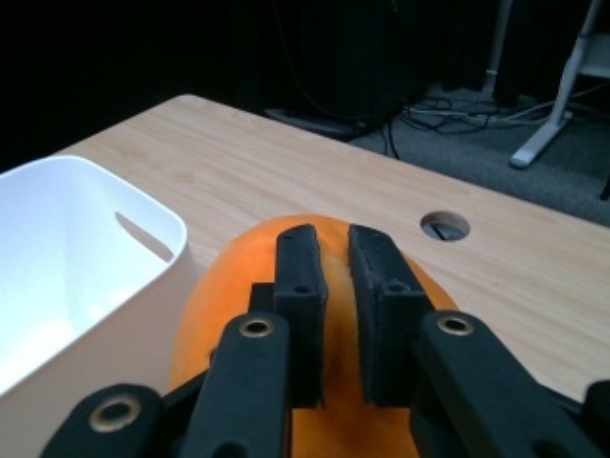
Seen from the camera, the spot at (378, 264) lies at a depth of 3.5 inches.
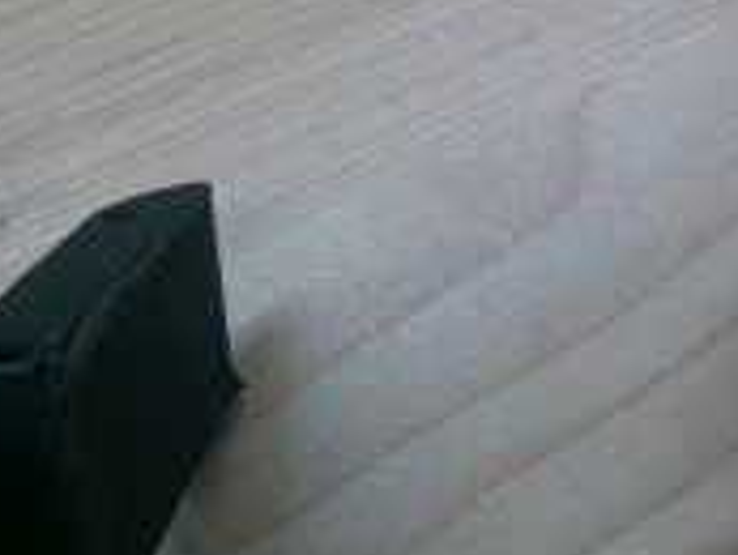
Seen from the camera, the spot at (330, 313) lies at a depth of 4.3 inches.
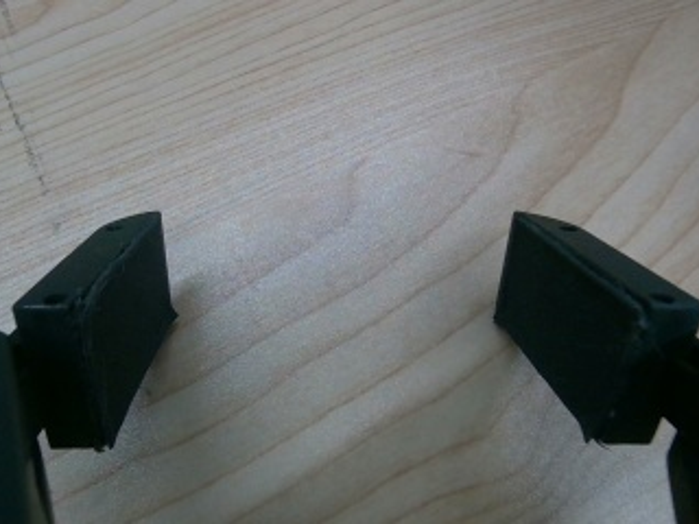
Seen from the camera, the spot at (182, 485) lies at a depth of 3.4 inches.
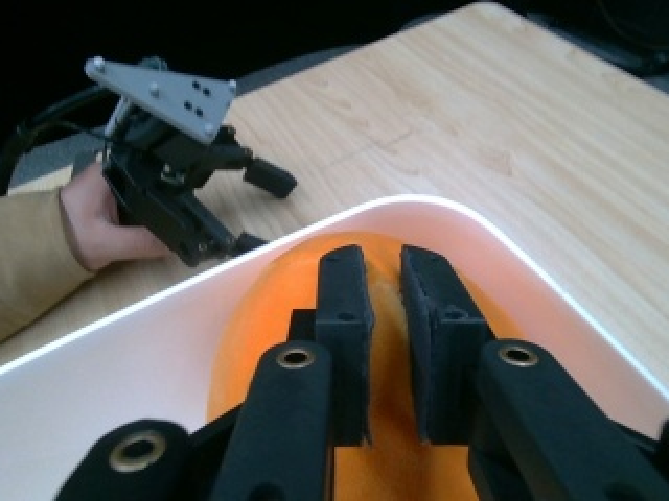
Seen from the camera, the spot at (375, 122) lies at a depth of 17.1 inches.
